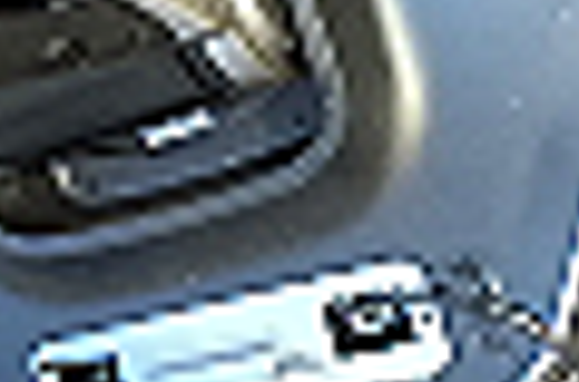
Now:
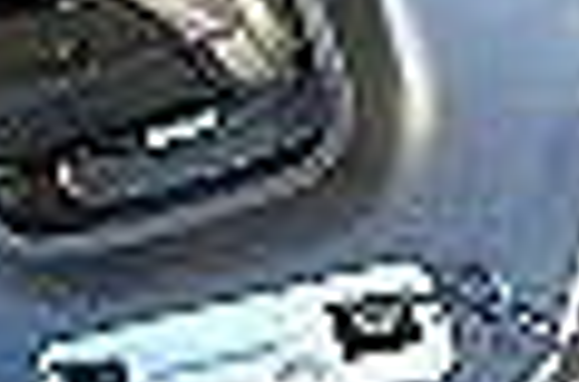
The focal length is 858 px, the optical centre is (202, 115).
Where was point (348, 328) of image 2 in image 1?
[339, 327]
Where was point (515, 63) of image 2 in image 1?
[505, 63]
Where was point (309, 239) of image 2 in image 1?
[299, 239]
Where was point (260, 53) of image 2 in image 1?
[250, 52]
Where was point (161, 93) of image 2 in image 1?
[152, 92]
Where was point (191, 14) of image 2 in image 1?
[183, 14]
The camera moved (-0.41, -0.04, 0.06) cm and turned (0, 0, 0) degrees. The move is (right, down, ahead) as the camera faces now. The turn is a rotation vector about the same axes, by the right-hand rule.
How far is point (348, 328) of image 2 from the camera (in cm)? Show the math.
Same point in image 1: (339, 327)
Lens distortion: small
Without the rotation = (339, 327) rotated by (0, 0, 0) degrees = (339, 327)
Shift in x = 339 - 348 = -9 px, too small to triangulate
Estimated depth: about 42.4 cm
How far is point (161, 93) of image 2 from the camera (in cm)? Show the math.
Same point in image 1: (152, 92)
Lens distortion: small
Without the rotation = (152, 92) rotated by (0, 0, 0) degrees = (152, 92)
Shift in x = 152 - 161 = -9 px, too small to triangulate
Estimated depth: about 39.8 cm
